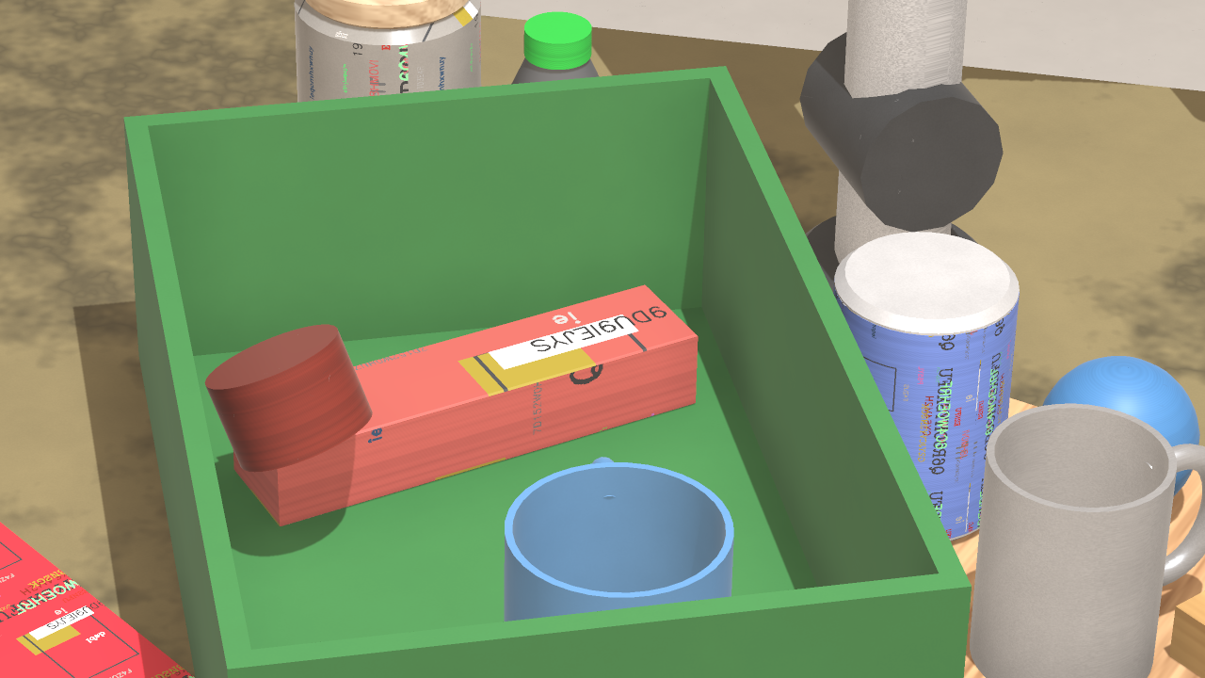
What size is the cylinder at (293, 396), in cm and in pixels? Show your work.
Real size: about 5.6 cm
Opposite edges: (223, 426), (354, 371)
Apparent size = sqrt((354 - 223)^2 + (426 - 371)^2) = 142 px
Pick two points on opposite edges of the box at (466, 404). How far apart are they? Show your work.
Real size: about 5.6 cm
Opposite edges: (447, 340), (484, 465)
Apparent size = sqrt((484 - 447)^2 + (465 - 340)^2) = 130 px
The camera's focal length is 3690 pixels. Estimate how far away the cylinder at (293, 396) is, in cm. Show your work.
Depth = focal length * real size / apparent size = 3690 * 5.6 / 142 = 145.5 cm
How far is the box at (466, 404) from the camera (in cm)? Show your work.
Depth = focal length * real size / apparent size = 3690 * 5.6 / 130 = 159.0 cm
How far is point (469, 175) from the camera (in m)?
1.59
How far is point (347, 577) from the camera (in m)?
1.48
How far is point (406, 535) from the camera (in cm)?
150.3
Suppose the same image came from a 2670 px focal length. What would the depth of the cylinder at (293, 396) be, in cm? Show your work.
Depth = focal length * real size / apparent size = 2670 * 5.6 / 142 = 105.3 cm
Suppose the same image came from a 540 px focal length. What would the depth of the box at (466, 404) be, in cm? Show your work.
Depth = focal length * real size / apparent size = 540 * 5.6 / 130 = 23.3 cm
